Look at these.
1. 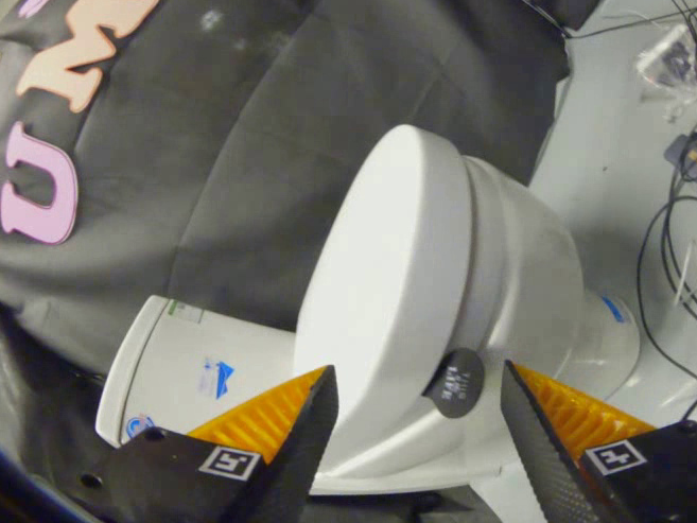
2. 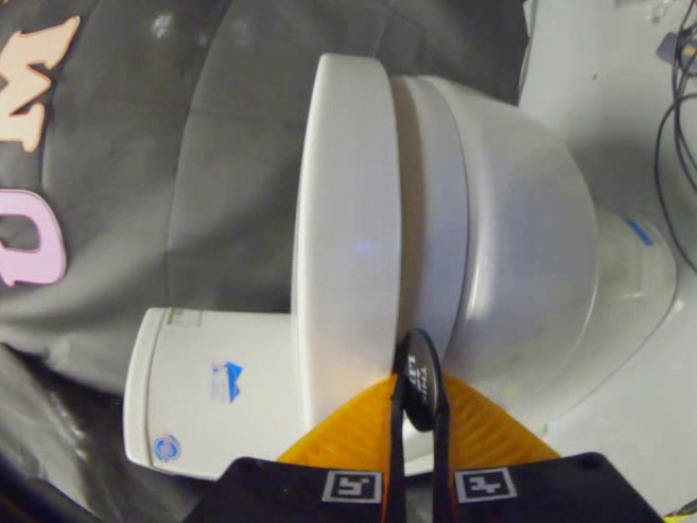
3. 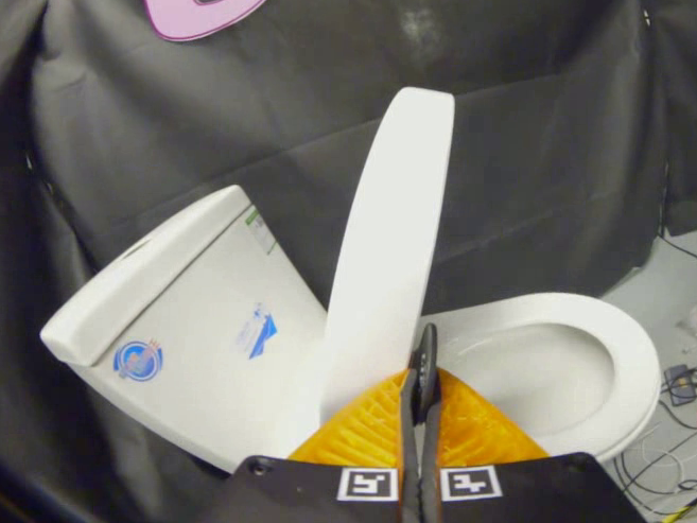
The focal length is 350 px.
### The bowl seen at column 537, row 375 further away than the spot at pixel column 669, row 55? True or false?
False.

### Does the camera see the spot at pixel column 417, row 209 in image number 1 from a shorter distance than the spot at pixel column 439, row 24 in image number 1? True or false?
True.

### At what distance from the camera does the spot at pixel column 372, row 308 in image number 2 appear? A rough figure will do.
The spot at pixel column 372, row 308 in image number 2 sits about 127 millimetres away.

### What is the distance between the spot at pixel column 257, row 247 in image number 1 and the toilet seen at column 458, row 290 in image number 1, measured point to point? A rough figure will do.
About 602 millimetres apart.

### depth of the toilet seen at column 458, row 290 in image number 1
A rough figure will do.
I'd estimate 173 millimetres.

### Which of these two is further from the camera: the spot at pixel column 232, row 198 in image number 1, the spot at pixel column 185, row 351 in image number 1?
The spot at pixel column 232, row 198 in image number 1 sits farther back.

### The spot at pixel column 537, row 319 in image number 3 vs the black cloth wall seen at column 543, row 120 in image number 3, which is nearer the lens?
The spot at pixel column 537, row 319 in image number 3 sits closer.

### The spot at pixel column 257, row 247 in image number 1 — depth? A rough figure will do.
Approximately 718 millimetres.

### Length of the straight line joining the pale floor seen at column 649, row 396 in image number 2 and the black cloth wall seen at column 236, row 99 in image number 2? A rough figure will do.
Somewhere around 854 millimetres.

